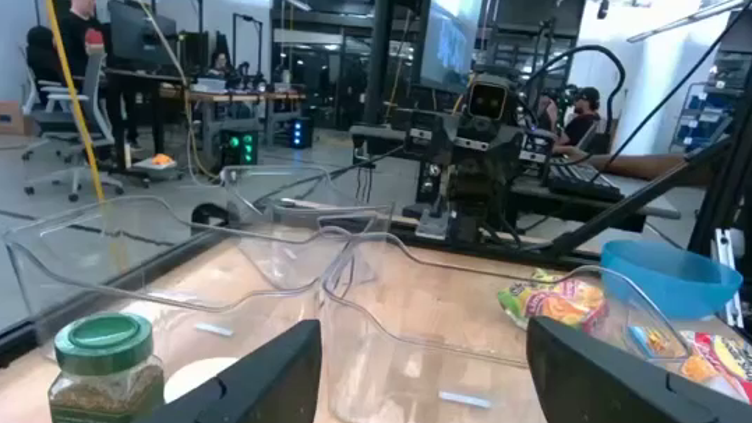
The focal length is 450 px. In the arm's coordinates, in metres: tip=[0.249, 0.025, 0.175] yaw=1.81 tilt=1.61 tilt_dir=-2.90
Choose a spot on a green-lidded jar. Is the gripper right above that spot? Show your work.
Green-lidded jar: at (105, 374)
Spot straight below the gripper: below the picture
Error right in the picture ≈ -0.140 m
Error up in the picture ≈ 0.099 m
Picture right, in the arm's axes = (cos(yaw), sin(yaw)) = (cos(1.81), sin(1.81)) = (-0.237, 0.972)
Picture up, in the arm's axes = (-sin(yaw), cos(yaw)) = (-0.972, -0.237)
Move = error right * picture right + error up * picture up = -0.140 * (-0.237, 0.972) + 0.099 * (-0.972, -0.237) = (-0.063, -0.160) m
Target = tip + move = (0.249, 0.025) + (-0.063, -0.160) = (0.186, -0.135) m
Length of the move = sqrt((-0.063)^2 + (-0.160)^2) = 0.172 m
Lined up (within 0.02 m)? 0.172 >= 0.02, so no
